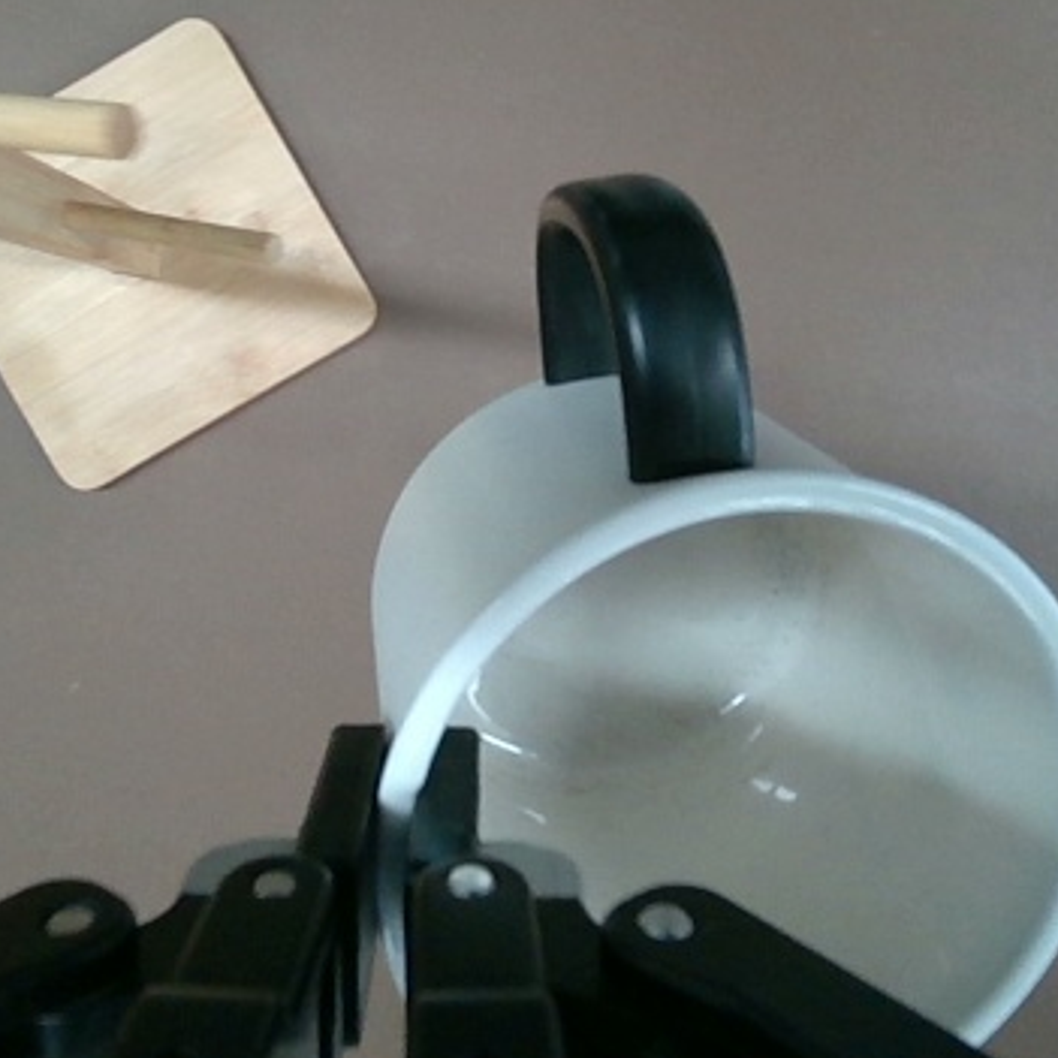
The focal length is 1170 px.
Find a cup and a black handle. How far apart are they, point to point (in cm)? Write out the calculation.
Cup: at (749, 673), depth ≈ 21.3 cm
Black handle: at (634, 287), depth ≈ 14.2 cm
Gap in the image plane ≈ 7.1 cm
Depth gap = 21.3 - 14.2 = 7.1 cm
Straight-line distance = √(gap in the image plane² + depth gap²) = √(7.1² + 7.1²) = 10.0 cm
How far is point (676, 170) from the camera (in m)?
0.529
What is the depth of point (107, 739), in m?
0.529
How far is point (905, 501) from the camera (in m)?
0.138
